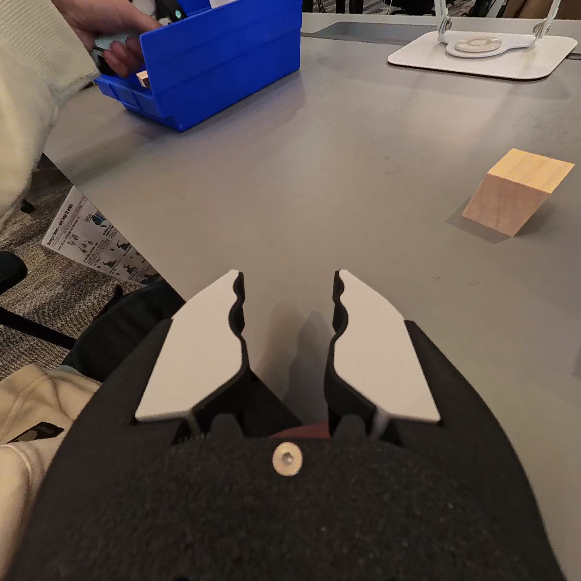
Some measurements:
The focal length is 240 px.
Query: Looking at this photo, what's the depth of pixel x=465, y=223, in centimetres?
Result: The camera is 19.9cm from pixel x=465, y=223.
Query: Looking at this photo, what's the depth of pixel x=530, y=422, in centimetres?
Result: The camera is 12.2cm from pixel x=530, y=422.
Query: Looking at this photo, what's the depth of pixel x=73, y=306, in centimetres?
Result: The camera is 116.3cm from pixel x=73, y=306.
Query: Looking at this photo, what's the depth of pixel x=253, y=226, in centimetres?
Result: The camera is 22.8cm from pixel x=253, y=226.
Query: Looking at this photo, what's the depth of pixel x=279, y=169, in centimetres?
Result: The camera is 27.4cm from pixel x=279, y=169.
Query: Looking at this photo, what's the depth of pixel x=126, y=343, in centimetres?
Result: The camera is 32.9cm from pixel x=126, y=343.
